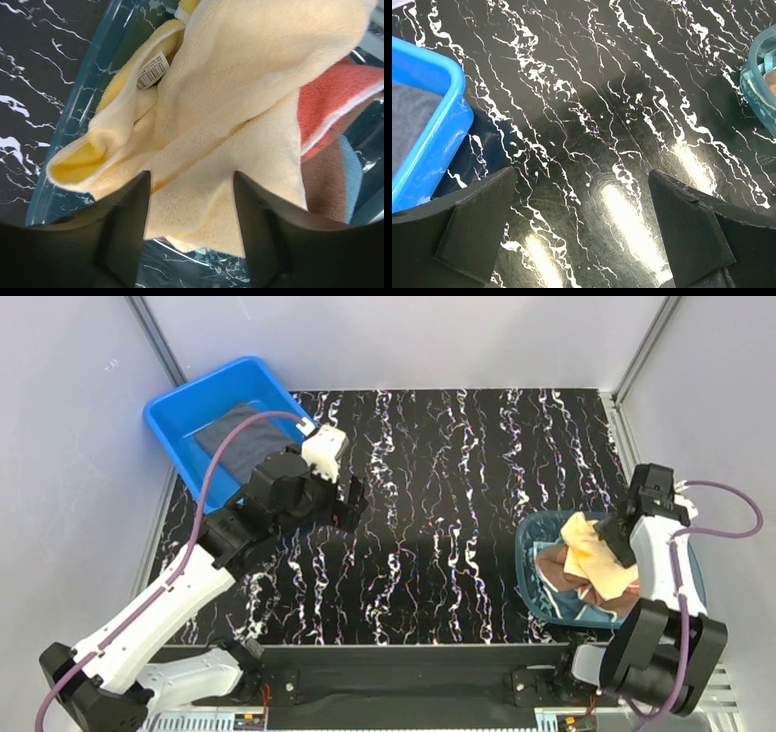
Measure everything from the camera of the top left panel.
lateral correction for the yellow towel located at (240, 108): Right
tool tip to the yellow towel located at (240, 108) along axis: 24 mm
